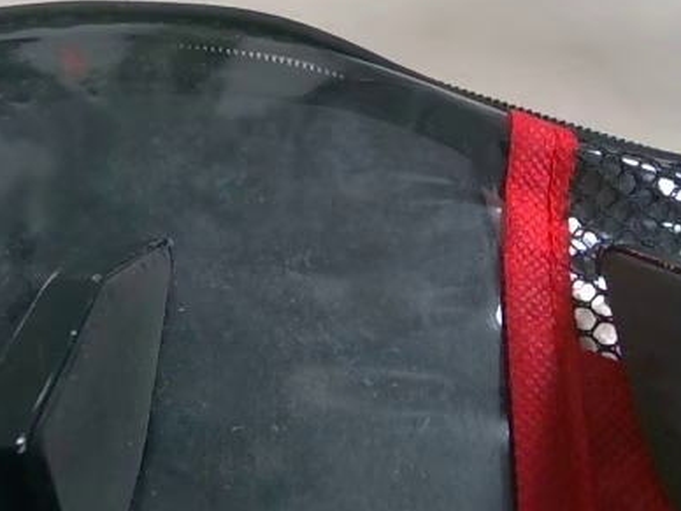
Operator: Need depth of the spot at pixel 236,460 from the camera. Round it.
Robot: 10 cm
Operator: When you look at this picture and think about how far things are from the camera, which would you say is nearer, the spot at pixel 127,259 or the spot at pixel 76,187?
Robot: the spot at pixel 127,259
Operator: Which of these two is further from the camera: the spot at pixel 76,71, the spot at pixel 258,508?
Robot: the spot at pixel 76,71
Operator: What's the as-the-crow-flies distance from the spot at pixel 76,187 to the spot at pixel 258,508? Round it.
Robot: 7 cm
Operator: At what distance from the camera does the spot at pixel 141,478 appear? Round it.
Robot: 9 cm
